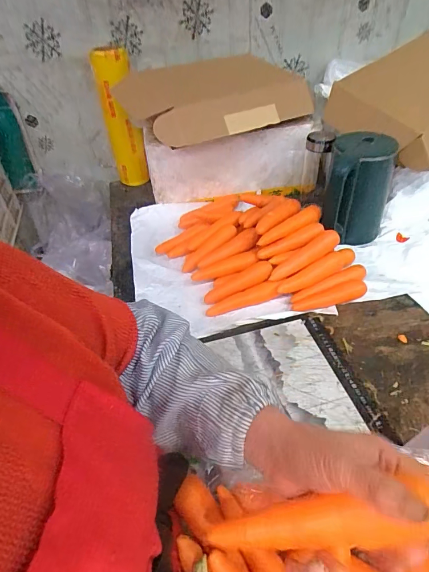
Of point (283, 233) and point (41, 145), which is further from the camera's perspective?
point (41, 145)

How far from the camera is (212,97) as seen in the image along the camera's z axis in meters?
0.859

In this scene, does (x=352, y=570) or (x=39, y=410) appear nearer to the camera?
(x=39, y=410)

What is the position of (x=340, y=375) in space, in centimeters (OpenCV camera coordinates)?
(20.7, 14.7, 59.9)

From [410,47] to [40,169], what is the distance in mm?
1045

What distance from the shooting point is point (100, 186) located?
3.832ft

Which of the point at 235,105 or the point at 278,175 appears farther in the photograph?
the point at 278,175

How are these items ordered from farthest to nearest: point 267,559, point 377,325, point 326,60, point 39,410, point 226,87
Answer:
point 326,60 > point 226,87 > point 377,325 > point 267,559 > point 39,410

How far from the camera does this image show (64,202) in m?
1.139

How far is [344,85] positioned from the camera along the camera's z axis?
897mm

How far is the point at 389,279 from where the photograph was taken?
30.21 inches

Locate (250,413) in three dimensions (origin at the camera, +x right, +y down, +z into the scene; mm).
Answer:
(31, 109, 313)

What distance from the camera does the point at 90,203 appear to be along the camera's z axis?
1128 millimetres

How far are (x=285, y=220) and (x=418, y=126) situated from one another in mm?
411

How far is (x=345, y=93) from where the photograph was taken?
91.1 cm

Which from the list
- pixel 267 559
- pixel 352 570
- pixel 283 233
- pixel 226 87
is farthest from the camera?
pixel 226 87

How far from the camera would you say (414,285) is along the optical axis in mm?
741

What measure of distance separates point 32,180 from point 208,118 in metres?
0.620

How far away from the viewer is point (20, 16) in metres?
0.882

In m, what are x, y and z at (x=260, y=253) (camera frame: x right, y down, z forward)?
(0.095, -0.067, 0.759)

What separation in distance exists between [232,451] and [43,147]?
43.09 inches

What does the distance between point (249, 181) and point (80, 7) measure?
0.590 m

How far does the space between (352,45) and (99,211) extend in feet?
2.991
